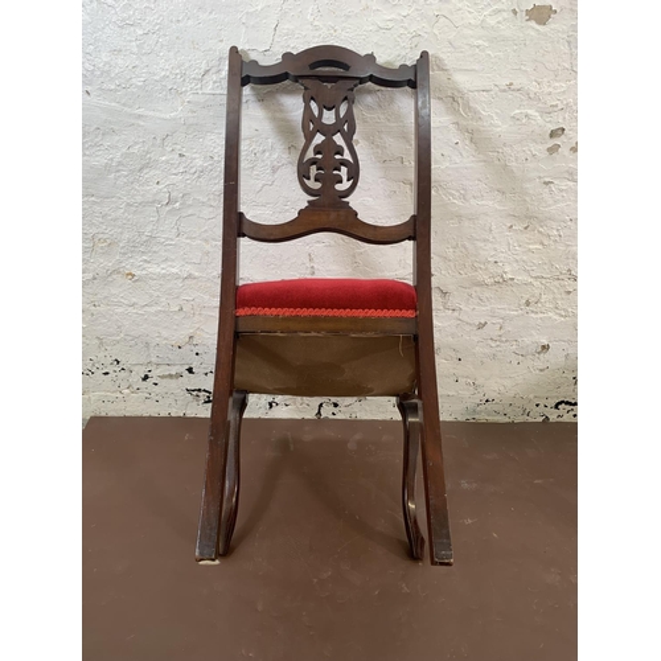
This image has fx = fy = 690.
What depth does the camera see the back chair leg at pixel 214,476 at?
1.30 metres
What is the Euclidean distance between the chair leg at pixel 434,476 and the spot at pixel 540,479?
0.45 metres
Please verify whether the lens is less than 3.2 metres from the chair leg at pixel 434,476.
yes
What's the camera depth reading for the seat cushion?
1.31 metres
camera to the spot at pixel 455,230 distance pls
1.74 metres
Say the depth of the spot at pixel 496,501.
1.54 metres
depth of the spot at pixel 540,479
1.62 metres
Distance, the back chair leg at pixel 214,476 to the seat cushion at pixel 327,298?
0.40 metres
